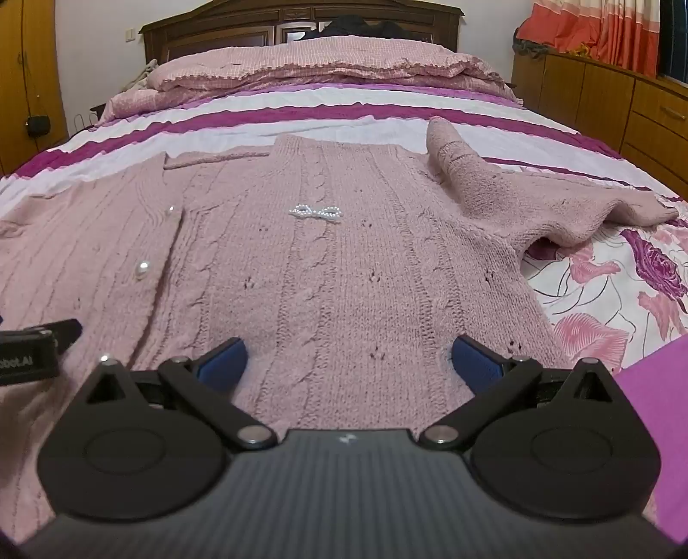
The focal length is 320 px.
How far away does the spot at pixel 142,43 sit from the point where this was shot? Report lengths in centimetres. Around 148.5 centimetres
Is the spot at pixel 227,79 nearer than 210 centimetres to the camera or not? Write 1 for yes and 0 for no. 1
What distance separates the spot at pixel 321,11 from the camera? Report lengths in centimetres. Around 154.2 centimetres
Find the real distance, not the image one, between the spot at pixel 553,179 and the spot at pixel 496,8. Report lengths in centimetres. Around 227.8 centimetres
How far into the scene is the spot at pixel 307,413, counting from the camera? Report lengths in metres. Around 0.105 metres
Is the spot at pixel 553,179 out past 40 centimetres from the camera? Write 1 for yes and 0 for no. 0
